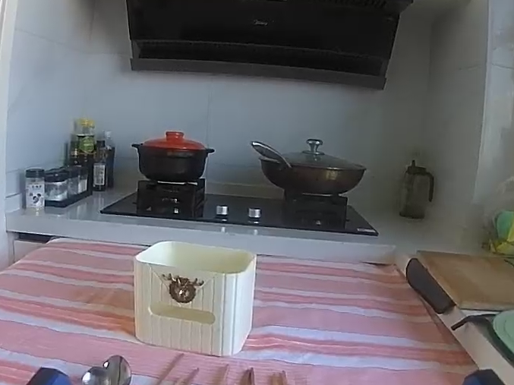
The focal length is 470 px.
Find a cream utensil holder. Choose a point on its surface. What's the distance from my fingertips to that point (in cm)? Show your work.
Where the fingertips would meet: pixel (268, 360), depth ~ 12.9 cm
Cream utensil holder: pixel (194, 295), depth ~ 62.1 cm
Ahead = object depth - fingertip depth = 62.1 - 12.9 = 49.2 cm
Right of the fingertips ~ -9.5 cm
Down from the fingertips ~ 4.9 cm
Distance = sqrt(ahead**2 + right**2 + down**2) = sqrt(49.2**2 + (-9.5)**2 + 4.9**2) = 50.3 cm
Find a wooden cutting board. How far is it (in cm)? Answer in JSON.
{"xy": [490, 284], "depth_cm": 79.2}
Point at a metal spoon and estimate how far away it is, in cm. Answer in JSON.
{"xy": [118, 370], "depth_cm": 53.6}
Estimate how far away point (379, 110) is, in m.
1.610
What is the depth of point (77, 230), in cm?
112.0
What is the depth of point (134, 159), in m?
1.653
